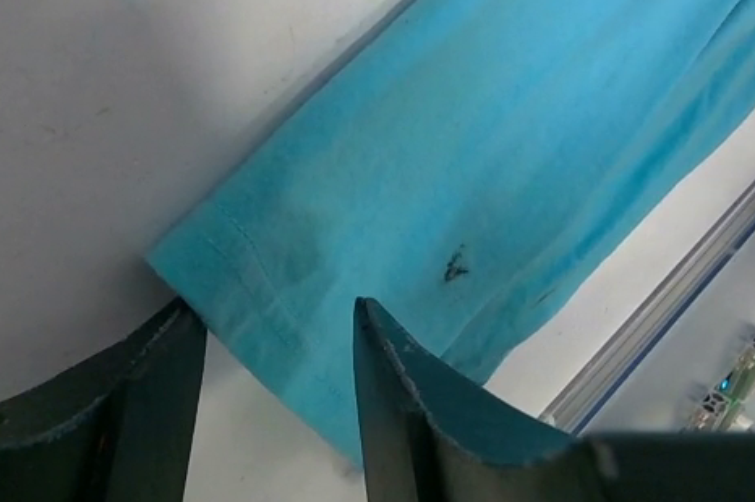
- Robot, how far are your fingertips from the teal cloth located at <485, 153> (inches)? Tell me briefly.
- 3.2 in in a straight line.
